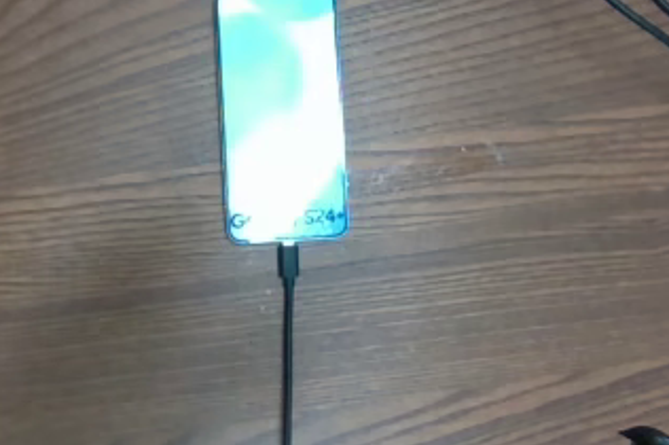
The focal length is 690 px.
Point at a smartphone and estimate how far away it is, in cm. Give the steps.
Location: (284, 149)
Endpoints: (220, 117), (342, 110)
Apparent size = √((342 - 220)² + (117 - 110)²) = 122 px
Real size ≈ 7.6 cm
Distance from the camera = focal length × real size / apparent size = 690 × 7.6 / 122 = 43.0 cm
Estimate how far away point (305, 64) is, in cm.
42.5
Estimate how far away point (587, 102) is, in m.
0.44
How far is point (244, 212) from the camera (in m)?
0.42
